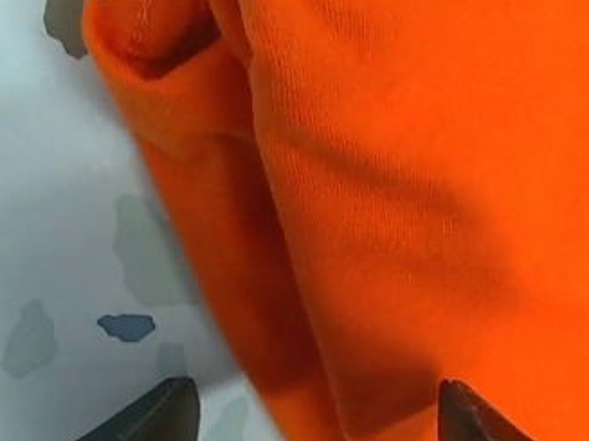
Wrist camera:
- Can you tell me whether the spot at x=413, y=40 or the spot at x=15, y=366 is closer to the camera? Answer in JSON.
- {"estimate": "spot at x=413, y=40"}
- The spot at x=245, y=168 and the spot at x=172, y=330: how much farther off is the second one? Give it in centimetres. Answer in JSON.
- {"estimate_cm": 2.0}
- Compute the depth of the spot at x=440, y=211 in camera coordinates. Give it in centimetres. Answer in JSON.
- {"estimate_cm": 12.6}
